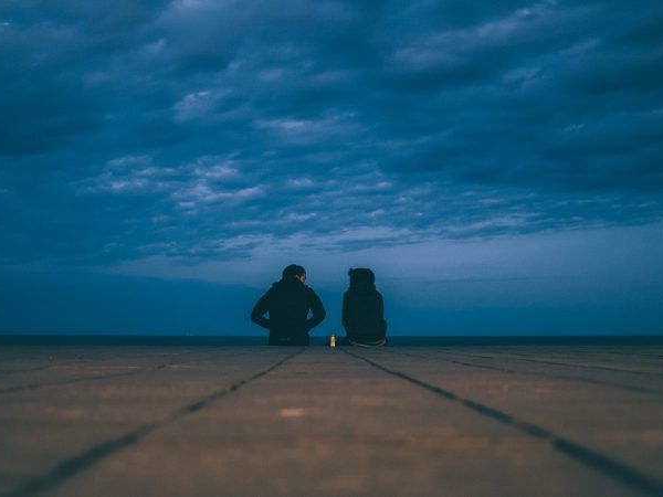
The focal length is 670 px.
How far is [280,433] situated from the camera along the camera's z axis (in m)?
1.83

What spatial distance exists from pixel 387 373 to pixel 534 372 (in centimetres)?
89

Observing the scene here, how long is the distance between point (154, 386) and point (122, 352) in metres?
4.40

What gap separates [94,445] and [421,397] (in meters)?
1.44

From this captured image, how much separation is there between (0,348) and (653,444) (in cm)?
821

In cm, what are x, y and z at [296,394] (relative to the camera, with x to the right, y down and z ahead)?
(-15, 62, 284)

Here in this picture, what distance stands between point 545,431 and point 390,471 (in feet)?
2.16

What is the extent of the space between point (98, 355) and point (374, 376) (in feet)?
12.6

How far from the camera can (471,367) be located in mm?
4622

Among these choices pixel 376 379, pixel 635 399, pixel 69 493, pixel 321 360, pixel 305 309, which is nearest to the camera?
pixel 69 493

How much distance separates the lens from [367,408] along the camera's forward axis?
2.39 metres

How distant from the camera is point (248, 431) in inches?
74.0

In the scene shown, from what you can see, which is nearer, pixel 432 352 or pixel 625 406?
pixel 625 406

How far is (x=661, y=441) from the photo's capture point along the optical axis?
67.3 inches

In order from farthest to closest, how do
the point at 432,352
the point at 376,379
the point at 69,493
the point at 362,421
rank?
the point at 432,352 → the point at 376,379 → the point at 362,421 → the point at 69,493

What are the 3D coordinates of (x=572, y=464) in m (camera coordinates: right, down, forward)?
(0.52, 0.47, 1.44)

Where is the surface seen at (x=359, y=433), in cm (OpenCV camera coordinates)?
(8, 51, 183)

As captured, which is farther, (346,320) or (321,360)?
(346,320)

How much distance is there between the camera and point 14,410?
7.64 feet

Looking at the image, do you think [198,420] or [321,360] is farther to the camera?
[321,360]

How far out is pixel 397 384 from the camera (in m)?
3.30

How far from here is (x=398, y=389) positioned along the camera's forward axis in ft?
10.1

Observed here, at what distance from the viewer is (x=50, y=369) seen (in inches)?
176
